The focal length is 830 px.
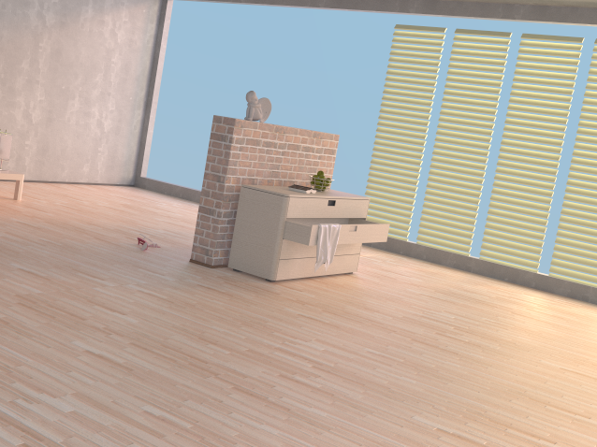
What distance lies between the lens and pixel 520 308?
639cm

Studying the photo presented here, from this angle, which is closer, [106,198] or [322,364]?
[322,364]

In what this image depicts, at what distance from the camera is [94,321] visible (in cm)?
395

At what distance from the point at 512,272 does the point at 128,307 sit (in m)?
4.30

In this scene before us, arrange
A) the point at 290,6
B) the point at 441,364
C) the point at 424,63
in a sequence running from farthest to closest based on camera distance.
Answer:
the point at 290,6 → the point at 424,63 → the point at 441,364

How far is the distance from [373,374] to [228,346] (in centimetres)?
69

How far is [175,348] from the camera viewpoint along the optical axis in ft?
12.3

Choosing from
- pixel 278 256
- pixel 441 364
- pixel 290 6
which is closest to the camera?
pixel 441 364

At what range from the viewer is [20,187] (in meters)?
7.35

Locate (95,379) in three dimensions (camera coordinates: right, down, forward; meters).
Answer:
(-0.78, 0.60, 3.17)

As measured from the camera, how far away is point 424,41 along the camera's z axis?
807 cm

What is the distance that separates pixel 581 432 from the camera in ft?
11.9

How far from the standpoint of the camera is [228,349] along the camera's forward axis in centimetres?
390

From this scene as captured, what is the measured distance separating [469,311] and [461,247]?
2.08 metres

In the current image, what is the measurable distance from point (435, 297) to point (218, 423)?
3475 mm

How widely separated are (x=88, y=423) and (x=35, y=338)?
0.91 metres

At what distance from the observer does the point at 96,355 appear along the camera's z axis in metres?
3.45

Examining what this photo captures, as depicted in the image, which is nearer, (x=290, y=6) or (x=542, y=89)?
(x=542, y=89)

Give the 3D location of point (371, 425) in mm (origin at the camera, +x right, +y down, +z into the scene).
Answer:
(275, 771, 3242)

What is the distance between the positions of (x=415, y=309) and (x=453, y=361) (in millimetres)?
1218

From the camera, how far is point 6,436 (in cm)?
253

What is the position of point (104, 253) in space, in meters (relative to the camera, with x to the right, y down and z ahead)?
(-1.33, 0.21, 5.62)

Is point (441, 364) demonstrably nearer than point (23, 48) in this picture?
Yes
